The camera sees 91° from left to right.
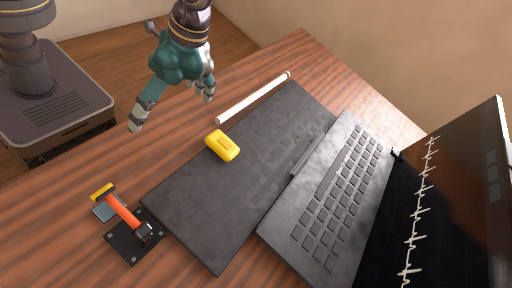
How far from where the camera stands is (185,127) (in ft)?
3.490

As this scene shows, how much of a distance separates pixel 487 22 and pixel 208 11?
226.7 cm

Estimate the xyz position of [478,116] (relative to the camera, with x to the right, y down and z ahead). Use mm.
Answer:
(962, -119, 1086)

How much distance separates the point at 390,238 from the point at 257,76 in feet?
3.353

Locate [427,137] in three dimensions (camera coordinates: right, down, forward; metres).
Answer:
(0.909, -0.034, 1.331)

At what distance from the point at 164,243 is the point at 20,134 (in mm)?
1016

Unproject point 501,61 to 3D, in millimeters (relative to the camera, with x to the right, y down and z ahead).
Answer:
(1828, -614, 1869)

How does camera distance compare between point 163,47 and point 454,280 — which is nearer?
point 163,47

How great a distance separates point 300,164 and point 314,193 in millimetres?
144

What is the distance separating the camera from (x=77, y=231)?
73.0cm

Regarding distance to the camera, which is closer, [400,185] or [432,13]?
[400,185]

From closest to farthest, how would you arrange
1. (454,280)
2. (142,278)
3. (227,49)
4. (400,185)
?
(454,280) → (142,278) → (400,185) → (227,49)

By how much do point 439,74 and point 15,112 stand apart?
2926mm

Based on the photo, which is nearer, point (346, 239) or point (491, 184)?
point (491, 184)

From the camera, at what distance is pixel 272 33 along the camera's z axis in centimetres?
277.5

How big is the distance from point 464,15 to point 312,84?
1.316 meters

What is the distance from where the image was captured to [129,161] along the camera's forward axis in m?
0.895

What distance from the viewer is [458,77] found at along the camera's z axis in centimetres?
206.4

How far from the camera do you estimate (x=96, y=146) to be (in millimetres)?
876

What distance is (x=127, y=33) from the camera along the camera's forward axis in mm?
2222

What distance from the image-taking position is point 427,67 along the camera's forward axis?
84.47 inches

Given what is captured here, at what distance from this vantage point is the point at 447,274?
0.653 meters

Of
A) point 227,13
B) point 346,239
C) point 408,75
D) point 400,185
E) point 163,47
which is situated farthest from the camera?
point 227,13
